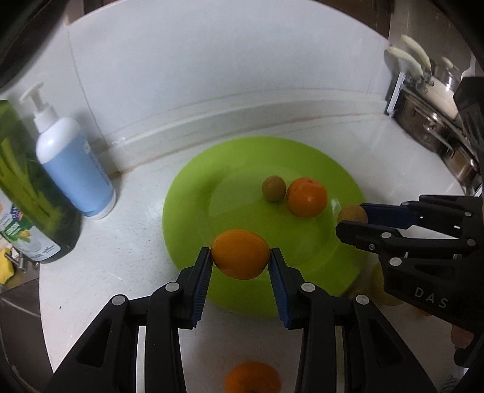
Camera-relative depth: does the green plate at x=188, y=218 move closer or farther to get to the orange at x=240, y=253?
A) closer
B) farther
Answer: A
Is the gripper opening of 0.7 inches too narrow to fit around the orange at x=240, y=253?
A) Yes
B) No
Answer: A
